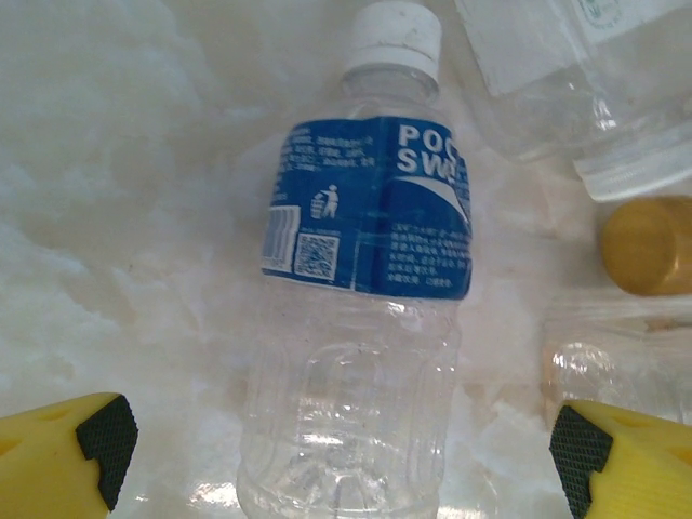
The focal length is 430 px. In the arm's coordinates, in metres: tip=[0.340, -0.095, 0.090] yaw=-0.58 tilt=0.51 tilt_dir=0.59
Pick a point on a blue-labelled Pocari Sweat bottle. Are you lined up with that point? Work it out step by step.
Blue-labelled Pocari Sweat bottle: at (363, 324)
Spot straight below the gripper: (300, 351)
Error right in the image ~ 0.026 m
Error up in the image ~ 0.010 m
Image right, in the arm's axes = (cos(yaw), sin(yaw)) = (cos(-0.58), sin(-0.58)) = (0.836, -0.548)
Image up, in the arm's axes = (-sin(yaw), cos(yaw)) = (0.548, 0.836)
Move = error right * image right + error up * image up = 0.026 * (0.836, -0.548) + 0.010 * (0.548, 0.836) = (0.027, -0.006) m
Target = tip + move = (0.340, -0.095) + (0.027, -0.006) = (0.367, -0.101) m
Length of the move = sqrt(0.027**2 + (-0.006)**2) = 0.028 m
Lined up (within 0.02 m)? 0.028 >= 0.02, so no
